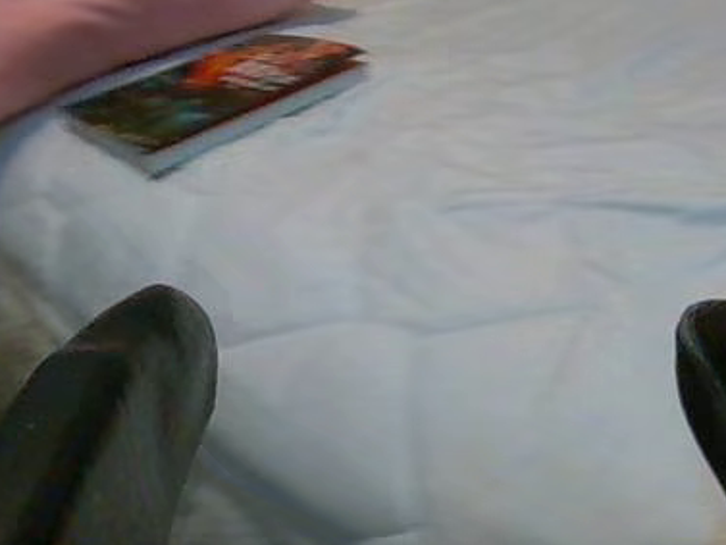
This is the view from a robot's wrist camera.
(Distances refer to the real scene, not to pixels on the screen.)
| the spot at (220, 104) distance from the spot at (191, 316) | 495 millimetres |
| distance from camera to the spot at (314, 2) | 797 millimetres |
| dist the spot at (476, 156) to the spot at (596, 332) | 180 millimetres |
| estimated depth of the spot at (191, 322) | 98 millimetres |
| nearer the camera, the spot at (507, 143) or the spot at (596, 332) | The spot at (596, 332) |
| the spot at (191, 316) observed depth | 99 millimetres |
